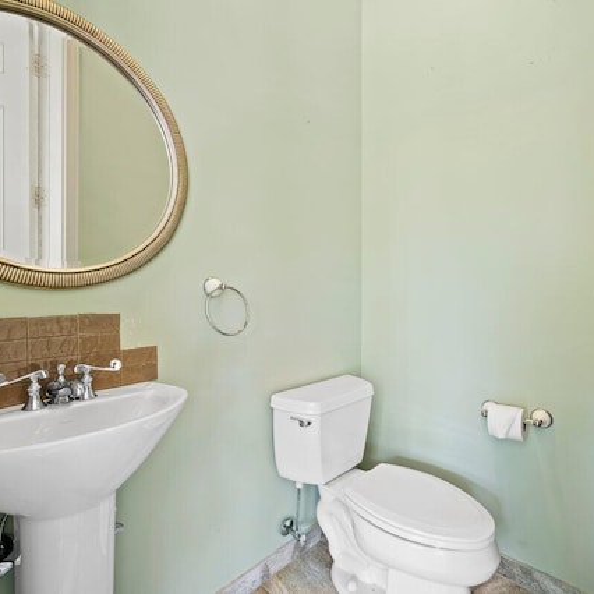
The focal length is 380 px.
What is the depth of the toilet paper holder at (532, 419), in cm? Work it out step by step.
Opposite edges: (480, 408), (553, 420)
True size ≈ 27.1 cm
Size in the image = √((553 − 480)² + (420 − 408)²) = 74 px
Depth = focal length × true size / size in the image = 380 × 27.1 / 74 = 139.2 cm
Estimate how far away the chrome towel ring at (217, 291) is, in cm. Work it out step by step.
Opposite edges: (226, 283), (226, 337)
True size ≈ 18.6 cm
Size in the image = 337 − 283 = 54 px
Depth = focal length × true size / size in the image = 380 × 18.6 / 54 = 130.9 cm
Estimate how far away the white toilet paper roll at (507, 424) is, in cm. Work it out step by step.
Opposite edges: (486, 421), (524, 421)
True size ≈ 14.3 cm
Size in the image = 524 − 486 = 38 px
Depth = focal length × true size / size in the image = 380 × 14.3 / 38 = 143.0 cm
